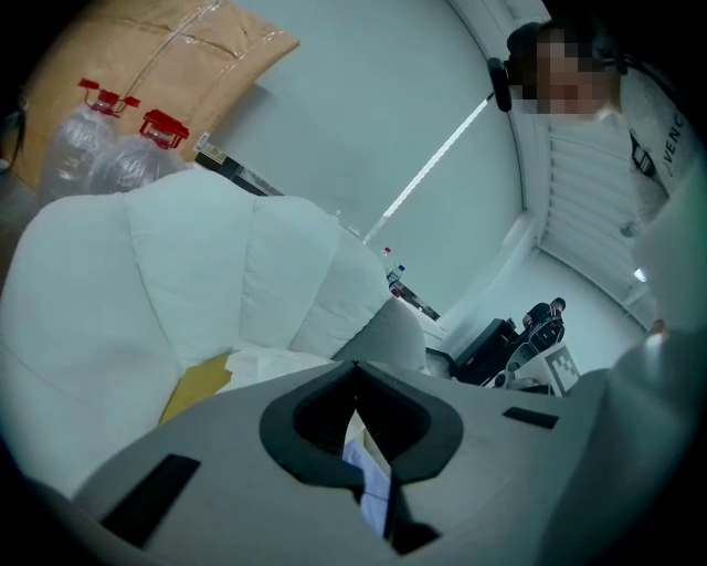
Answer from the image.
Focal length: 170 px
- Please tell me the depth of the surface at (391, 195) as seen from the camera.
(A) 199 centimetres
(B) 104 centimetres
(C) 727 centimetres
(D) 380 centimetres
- (B)
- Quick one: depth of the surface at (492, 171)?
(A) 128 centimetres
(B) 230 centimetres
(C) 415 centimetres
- (A)
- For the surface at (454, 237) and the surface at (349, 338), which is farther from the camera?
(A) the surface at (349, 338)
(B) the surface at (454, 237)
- (B)
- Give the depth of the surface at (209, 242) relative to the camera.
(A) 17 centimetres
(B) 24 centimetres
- (B)
